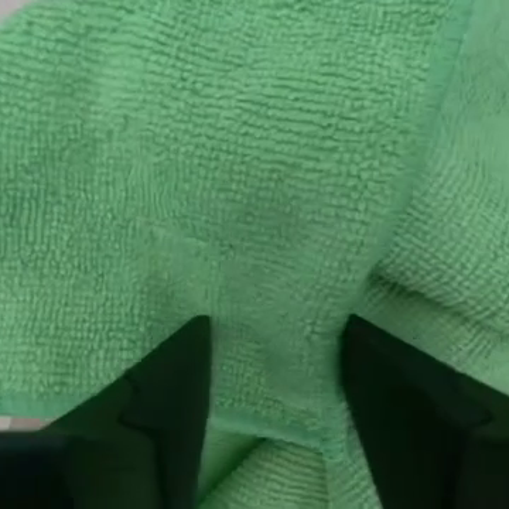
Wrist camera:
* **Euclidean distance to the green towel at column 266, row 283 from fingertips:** 0.8 inches
